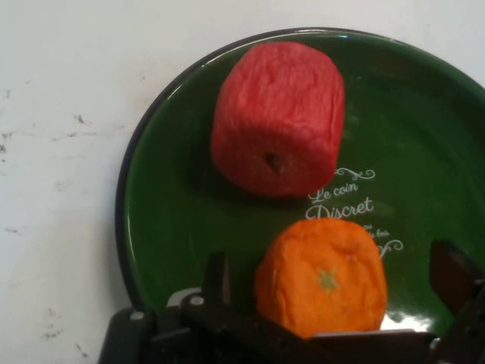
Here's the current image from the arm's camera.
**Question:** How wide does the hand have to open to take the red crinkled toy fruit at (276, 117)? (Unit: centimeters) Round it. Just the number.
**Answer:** 6

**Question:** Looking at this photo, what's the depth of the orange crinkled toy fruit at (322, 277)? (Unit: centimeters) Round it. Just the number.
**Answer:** 19

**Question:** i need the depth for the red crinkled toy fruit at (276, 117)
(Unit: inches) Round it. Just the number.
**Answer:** 8

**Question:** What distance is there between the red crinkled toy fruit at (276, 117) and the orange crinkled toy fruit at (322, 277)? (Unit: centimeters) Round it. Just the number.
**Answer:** 7

